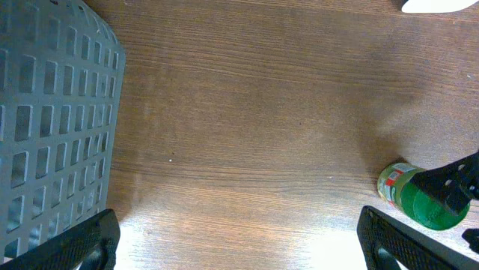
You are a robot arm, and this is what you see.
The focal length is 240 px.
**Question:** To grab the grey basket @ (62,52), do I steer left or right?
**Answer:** Left.

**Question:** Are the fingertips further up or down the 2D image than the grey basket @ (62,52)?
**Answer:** Down.

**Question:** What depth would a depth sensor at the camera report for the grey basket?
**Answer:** Roughly 21.4 centimetres.

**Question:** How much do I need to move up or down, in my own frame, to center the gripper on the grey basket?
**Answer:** Up by 4.5 centimetres.

